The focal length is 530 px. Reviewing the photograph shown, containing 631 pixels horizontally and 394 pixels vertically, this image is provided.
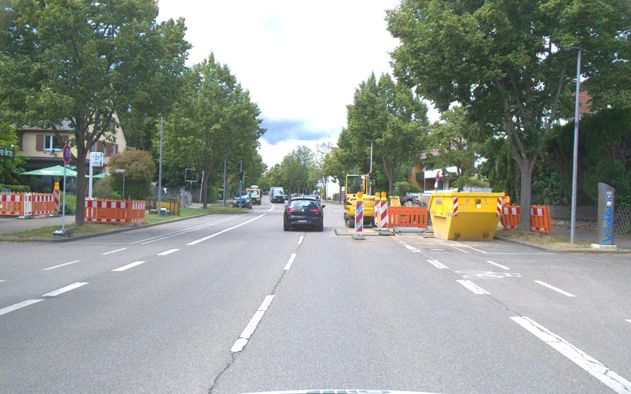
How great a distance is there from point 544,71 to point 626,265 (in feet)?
28.6

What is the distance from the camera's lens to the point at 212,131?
38784 mm

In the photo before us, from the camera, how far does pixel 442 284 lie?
9388 mm

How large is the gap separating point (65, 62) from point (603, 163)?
65.1 ft

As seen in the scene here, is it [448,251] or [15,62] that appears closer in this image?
[448,251]

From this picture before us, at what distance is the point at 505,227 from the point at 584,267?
9862 millimetres

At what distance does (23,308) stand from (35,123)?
10.9 meters

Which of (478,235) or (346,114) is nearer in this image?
(478,235)

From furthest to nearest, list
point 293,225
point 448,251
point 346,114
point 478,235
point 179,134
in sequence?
point 346,114, point 179,134, point 293,225, point 478,235, point 448,251

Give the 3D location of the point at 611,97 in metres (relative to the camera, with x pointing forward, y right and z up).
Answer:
(18.23, 9.98, 3.16)

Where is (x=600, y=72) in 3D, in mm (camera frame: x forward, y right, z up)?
(19460, 10254, 4236)

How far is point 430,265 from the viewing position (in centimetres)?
1192

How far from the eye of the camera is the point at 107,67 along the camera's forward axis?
718 inches

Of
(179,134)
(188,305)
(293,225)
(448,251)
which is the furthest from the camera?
(179,134)

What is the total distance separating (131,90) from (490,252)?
1346 cm

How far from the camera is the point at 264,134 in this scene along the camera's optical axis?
41927 millimetres

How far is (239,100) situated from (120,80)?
24.6 meters

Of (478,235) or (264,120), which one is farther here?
(264,120)

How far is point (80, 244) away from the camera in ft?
53.1

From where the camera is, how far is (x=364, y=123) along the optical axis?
49.3 metres

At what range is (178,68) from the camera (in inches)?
790

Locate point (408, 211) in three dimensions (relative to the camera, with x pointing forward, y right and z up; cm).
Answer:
(2363, 391, -75)

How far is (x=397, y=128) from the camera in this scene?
46.0 metres
